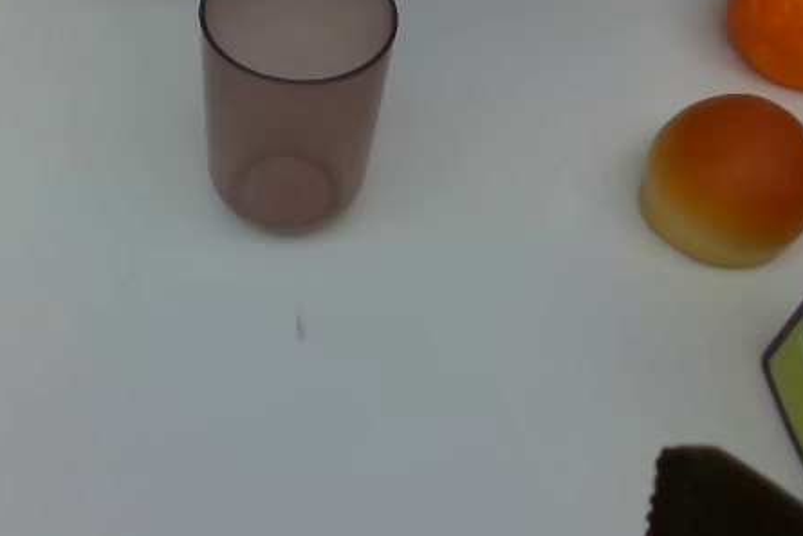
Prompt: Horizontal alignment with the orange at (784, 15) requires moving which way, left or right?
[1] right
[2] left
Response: 1

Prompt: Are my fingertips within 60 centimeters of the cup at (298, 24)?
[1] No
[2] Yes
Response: 2

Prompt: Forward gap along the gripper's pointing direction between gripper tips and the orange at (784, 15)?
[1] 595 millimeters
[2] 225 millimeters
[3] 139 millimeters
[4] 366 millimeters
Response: 4

